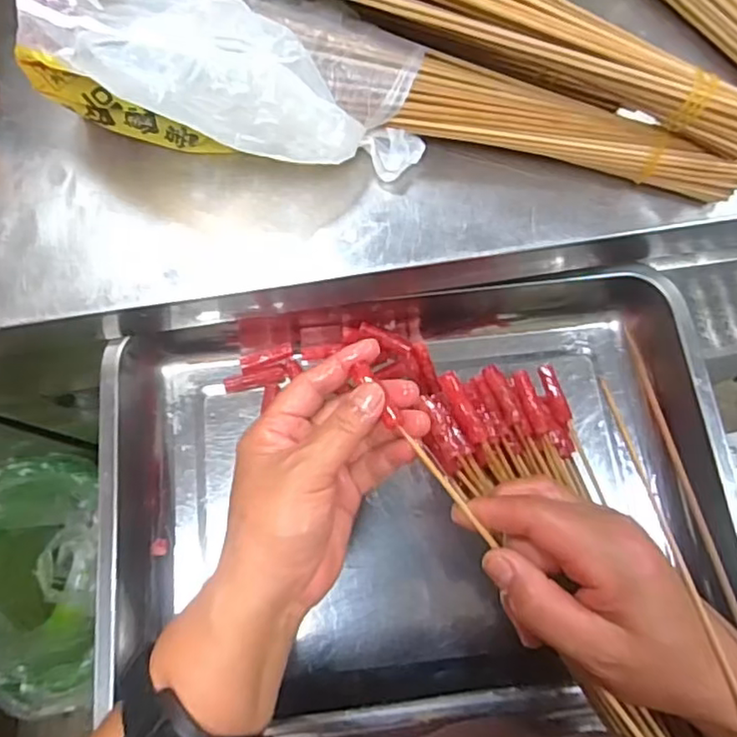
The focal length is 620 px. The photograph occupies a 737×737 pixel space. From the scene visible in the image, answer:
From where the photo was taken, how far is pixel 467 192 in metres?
0.36

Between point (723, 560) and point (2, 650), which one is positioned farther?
point (2, 650)

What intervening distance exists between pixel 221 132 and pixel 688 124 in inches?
9.52

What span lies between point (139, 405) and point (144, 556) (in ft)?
0.30

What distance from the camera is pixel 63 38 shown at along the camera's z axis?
28.7 centimetres

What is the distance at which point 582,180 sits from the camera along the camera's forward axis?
36.2 cm

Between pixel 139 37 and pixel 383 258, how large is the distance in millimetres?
172

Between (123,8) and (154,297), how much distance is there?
0.15 meters

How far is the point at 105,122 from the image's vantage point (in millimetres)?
351

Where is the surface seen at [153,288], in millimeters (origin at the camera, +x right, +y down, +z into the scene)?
(-125, -49, 350)

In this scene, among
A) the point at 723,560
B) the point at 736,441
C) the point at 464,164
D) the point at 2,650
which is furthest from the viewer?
the point at 736,441

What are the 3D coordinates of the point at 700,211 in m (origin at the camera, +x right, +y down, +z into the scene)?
(0.197, -0.097, 0.364)

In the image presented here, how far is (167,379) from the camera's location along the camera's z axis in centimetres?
42.8

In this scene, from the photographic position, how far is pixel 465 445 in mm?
357

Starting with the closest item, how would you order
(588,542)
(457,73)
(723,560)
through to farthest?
1. (588,542)
2. (457,73)
3. (723,560)

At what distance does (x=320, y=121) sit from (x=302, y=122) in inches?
0.46

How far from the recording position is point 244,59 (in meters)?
0.28

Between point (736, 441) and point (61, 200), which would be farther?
point (736, 441)

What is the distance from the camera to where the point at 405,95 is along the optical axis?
0.33m

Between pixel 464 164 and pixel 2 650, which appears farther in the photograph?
pixel 2 650

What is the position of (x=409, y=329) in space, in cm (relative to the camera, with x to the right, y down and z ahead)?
(2.9, -3.3, 46.2)

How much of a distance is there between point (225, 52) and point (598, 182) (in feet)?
0.75

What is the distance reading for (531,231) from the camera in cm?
35.9
